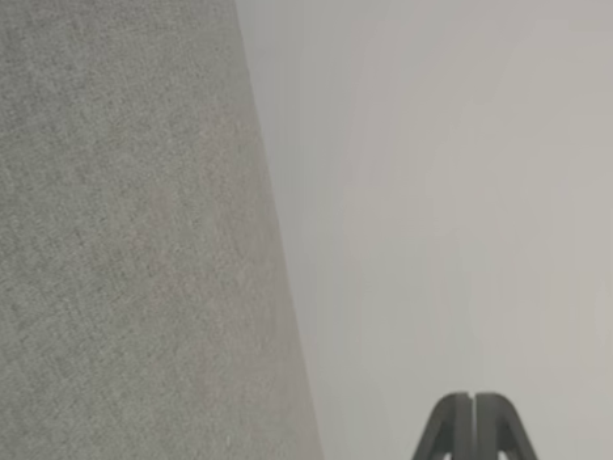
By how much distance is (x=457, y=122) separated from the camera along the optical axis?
555 mm

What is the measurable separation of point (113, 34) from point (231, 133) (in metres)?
0.102

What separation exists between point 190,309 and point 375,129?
0.332m

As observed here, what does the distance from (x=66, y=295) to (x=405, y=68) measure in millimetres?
398

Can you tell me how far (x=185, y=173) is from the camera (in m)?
0.301

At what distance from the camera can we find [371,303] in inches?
25.71

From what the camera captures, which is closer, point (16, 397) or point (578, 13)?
point (16, 397)

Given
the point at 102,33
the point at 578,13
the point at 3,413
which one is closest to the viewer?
the point at 3,413

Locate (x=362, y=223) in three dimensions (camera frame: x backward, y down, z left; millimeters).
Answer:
(-621, -7, -53)

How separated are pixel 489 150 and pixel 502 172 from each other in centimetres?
2.3

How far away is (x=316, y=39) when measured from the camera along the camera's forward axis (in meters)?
0.566

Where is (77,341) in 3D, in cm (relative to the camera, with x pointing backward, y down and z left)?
(-22.6, 3.6, 7.0)

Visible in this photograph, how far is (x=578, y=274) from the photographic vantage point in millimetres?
554

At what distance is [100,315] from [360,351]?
473 mm

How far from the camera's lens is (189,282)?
295mm

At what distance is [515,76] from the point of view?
52.1cm

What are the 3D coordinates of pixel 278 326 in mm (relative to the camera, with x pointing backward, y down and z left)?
(-401, 59, 16)

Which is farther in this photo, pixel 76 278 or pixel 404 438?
pixel 404 438

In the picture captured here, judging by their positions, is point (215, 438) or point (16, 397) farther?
point (215, 438)

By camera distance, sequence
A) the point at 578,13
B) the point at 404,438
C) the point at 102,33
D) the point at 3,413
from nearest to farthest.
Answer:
the point at 3,413
the point at 102,33
the point at 578,13
the point at 404,438

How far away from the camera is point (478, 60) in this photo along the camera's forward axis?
0.528 metres

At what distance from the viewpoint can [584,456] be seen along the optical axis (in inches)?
24.61

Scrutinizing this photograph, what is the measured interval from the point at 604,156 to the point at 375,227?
0.728 feet
